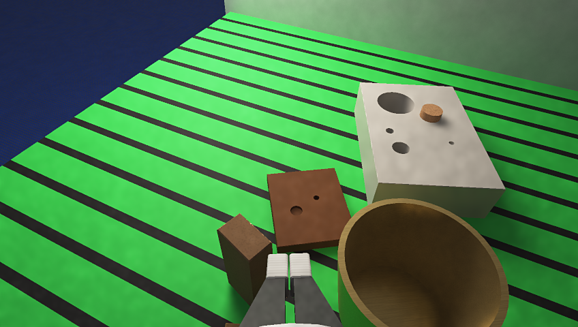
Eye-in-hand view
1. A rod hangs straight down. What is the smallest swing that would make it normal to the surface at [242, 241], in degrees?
0
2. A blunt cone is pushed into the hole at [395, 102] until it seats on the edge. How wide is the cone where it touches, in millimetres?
44
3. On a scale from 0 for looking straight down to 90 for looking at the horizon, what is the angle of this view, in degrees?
44
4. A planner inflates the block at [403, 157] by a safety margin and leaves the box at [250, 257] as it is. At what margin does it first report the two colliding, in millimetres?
130
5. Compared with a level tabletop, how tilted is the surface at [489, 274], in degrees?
84
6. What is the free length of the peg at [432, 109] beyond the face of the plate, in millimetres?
10
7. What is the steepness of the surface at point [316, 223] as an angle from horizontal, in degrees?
0
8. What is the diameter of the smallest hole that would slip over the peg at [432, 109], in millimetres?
23
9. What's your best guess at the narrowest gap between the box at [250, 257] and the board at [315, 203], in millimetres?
29
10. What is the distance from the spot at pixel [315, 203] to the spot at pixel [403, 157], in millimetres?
101
